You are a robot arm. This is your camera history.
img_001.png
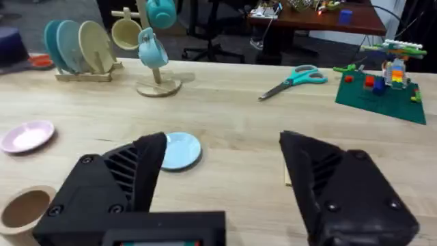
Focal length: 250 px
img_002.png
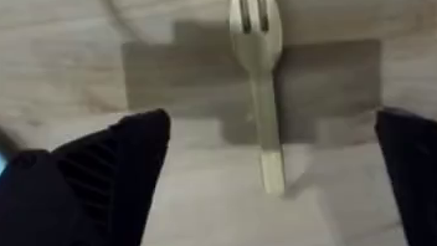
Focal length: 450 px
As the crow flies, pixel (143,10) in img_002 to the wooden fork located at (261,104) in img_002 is 3.0 inches.
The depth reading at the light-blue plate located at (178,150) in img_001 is 15.8 inches.
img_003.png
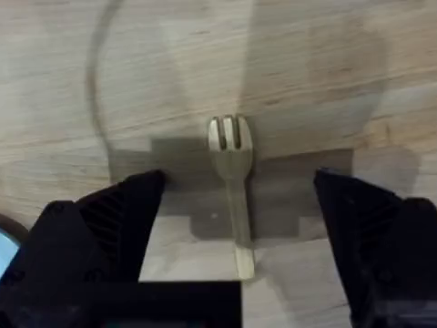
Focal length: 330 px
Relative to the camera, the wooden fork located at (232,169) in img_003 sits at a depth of 7.8 inches.
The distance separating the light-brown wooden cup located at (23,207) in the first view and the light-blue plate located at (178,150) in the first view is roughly 7.9 inches.
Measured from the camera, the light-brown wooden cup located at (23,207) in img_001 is 11.0 inches away.
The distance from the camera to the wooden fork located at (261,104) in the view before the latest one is 9.3 inches.
